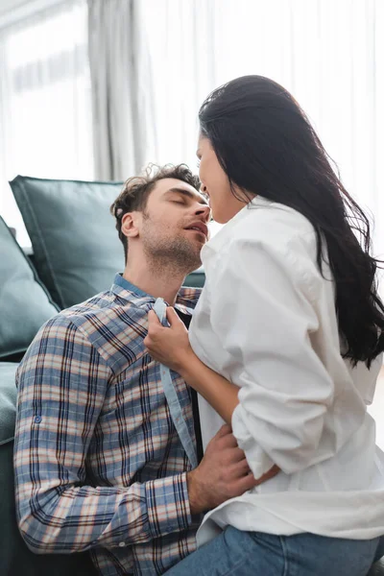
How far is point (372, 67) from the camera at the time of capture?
10.6ft

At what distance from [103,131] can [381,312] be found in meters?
3.92

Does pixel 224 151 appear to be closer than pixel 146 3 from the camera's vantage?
Yes

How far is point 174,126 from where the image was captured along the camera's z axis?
4211 mm

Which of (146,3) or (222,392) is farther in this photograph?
(146,3)

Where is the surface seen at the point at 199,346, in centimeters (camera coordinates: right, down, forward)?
(1, 9, 95)

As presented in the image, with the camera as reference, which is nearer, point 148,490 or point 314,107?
point 148,490

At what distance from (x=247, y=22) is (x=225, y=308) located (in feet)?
11.0

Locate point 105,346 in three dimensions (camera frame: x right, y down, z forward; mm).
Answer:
(-153, 102, 1081)

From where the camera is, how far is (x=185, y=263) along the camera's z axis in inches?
51.7

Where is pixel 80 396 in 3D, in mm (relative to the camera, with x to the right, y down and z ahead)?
(-189, 183, 1039)

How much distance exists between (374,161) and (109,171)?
6.79ft

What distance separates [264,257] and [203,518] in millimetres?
483

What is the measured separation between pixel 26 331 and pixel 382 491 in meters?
1.12

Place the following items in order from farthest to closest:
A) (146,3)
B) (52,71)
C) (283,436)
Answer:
(52,71) > (146,3) > (283,436)

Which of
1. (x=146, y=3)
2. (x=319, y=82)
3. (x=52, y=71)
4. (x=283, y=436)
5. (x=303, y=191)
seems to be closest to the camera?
(x=283, y=436)

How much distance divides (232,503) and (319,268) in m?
0.36

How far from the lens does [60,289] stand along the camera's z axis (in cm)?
191

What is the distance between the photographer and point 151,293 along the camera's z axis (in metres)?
1.31

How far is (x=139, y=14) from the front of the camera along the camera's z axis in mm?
4250

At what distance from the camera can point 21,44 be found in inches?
215

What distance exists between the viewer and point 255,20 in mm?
3684

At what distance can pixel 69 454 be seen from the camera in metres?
1.01
